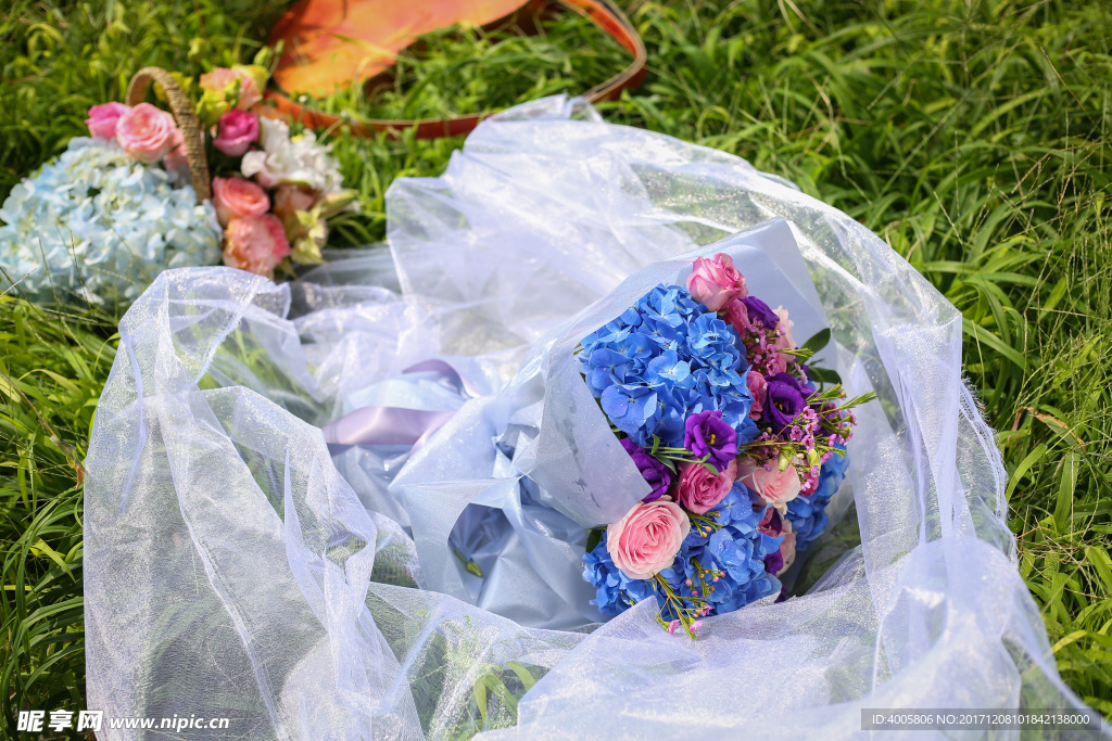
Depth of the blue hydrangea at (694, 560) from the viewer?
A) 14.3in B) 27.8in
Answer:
B
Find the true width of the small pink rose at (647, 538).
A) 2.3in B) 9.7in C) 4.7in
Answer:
A
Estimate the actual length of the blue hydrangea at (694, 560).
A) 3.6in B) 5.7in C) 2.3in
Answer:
B
